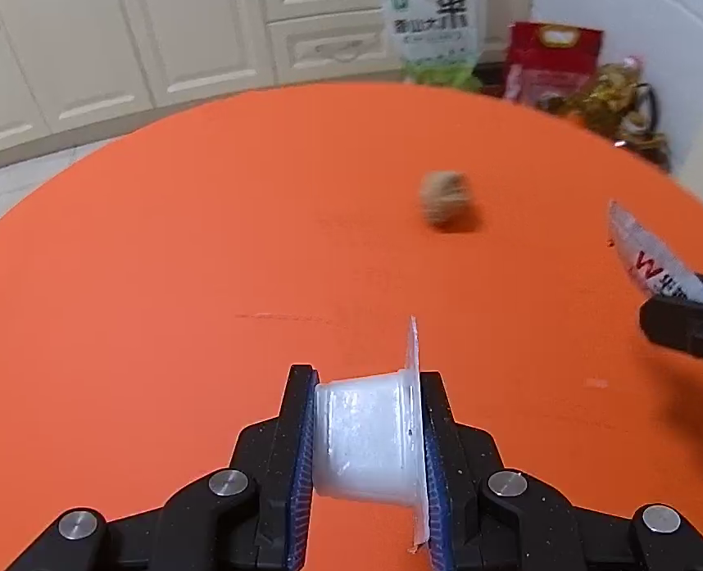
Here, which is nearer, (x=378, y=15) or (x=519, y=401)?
(x=519, y=401)

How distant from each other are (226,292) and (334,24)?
1404mm

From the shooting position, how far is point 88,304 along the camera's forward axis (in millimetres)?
286

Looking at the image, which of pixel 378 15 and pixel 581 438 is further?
pixel 378 15

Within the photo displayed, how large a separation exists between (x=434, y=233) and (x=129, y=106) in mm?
1578

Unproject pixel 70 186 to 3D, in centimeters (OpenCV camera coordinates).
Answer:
(-21.5, -7.3, 35.7)

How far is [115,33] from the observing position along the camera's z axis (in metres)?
1.350

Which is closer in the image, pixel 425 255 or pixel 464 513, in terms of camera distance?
pixel 464 513

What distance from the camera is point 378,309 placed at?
0.877 ft

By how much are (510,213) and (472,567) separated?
25.5 centimetres

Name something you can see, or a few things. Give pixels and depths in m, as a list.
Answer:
- white plastic cup [366, 442]: 0.117 m

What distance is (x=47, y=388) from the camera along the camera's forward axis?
25.3cm

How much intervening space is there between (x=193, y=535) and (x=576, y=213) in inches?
11.39

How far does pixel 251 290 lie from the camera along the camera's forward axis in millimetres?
281

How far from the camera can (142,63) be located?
56.99 inches

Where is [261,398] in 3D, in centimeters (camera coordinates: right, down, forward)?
(-4.2, 5.4, 24.4)

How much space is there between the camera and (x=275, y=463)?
0.092m

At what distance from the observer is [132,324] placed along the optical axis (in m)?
0.275
